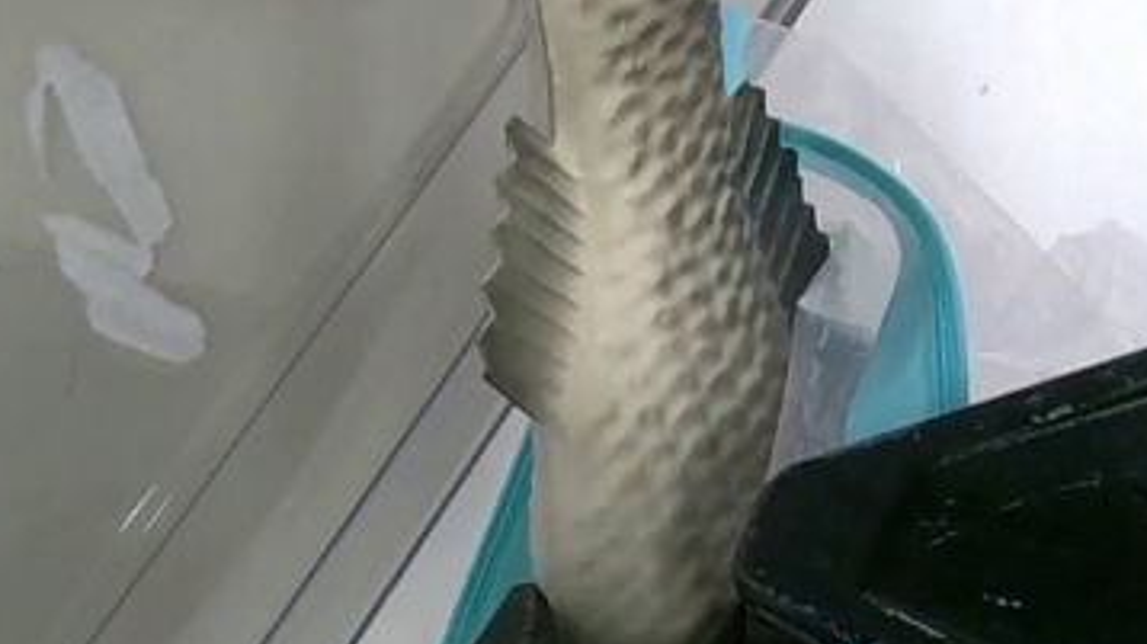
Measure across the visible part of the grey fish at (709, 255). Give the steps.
Real size ≈ 3.7 cm
Edge pixels: (499, 259), (826, 253)
Size in pixels = √((826 - 499)² + (259 - 253)²) = 327 px
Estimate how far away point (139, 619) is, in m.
0.296
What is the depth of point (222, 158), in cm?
32.5
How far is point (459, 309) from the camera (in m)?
0.330
